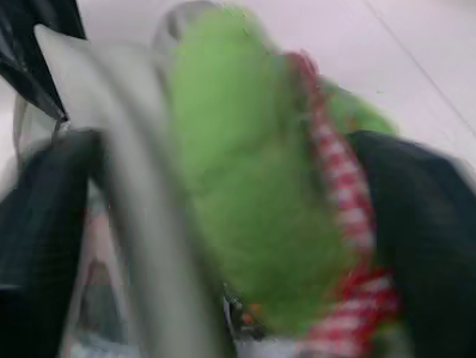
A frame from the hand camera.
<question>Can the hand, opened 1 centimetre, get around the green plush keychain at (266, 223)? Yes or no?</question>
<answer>no</answer>
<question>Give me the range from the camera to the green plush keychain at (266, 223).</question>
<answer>8 centimetres</answer>
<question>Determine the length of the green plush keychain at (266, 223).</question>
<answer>6 centimetres</answer>
